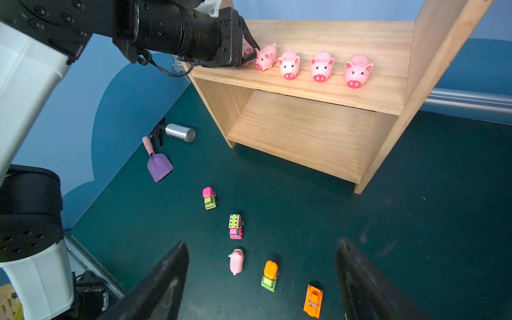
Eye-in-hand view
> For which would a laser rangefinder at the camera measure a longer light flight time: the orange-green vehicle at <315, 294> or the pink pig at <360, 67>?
the orange-green vehicle
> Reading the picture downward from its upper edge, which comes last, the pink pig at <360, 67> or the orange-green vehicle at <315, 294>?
the orange-green vehicle
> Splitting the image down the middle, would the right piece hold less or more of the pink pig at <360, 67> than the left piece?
more
